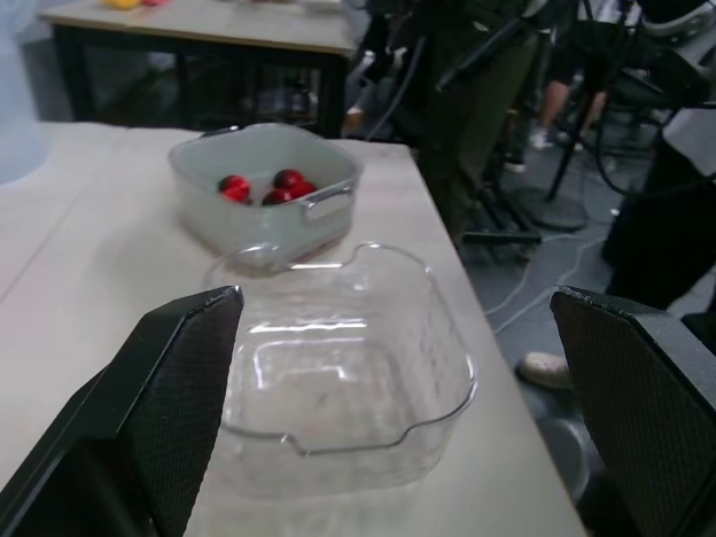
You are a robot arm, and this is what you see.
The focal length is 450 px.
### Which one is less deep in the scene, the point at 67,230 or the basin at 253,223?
Looks like the basin at 253,223.

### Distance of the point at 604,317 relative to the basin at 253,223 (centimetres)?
That's roughly 32.5 centimetres.

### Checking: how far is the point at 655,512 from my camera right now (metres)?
Depth: 0.066 metres.

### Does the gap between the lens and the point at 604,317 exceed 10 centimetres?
No

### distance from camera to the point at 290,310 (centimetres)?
Close to 37.1 centimetres.

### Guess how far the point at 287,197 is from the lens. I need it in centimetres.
I'd estimate 46.3 centimetres.

